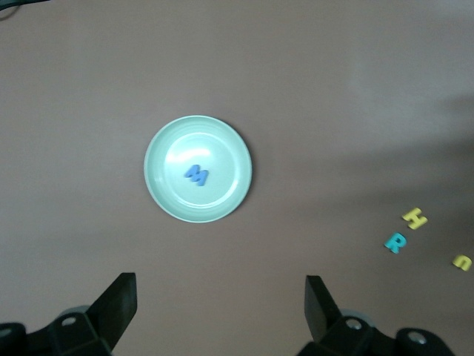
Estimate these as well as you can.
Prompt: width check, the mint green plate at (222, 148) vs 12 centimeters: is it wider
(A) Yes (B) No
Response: (A) Yes

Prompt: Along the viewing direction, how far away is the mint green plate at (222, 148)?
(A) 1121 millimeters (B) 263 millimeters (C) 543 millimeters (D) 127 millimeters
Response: (C) 543 millimeters

